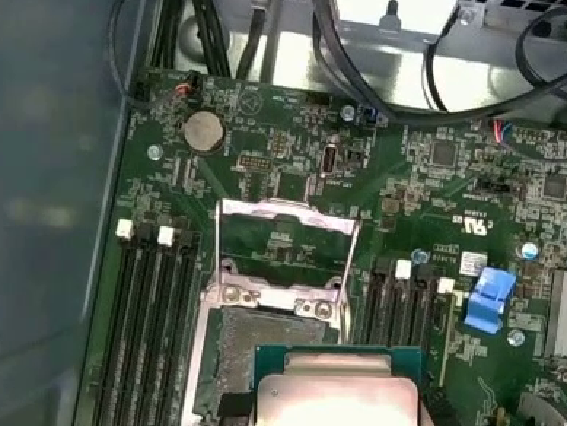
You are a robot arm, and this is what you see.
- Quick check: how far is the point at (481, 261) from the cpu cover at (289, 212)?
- ~3.9 in
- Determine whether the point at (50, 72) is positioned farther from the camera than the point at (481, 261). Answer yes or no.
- no
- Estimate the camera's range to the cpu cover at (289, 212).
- ~11.5 in
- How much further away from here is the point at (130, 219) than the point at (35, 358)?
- ~2.0 in
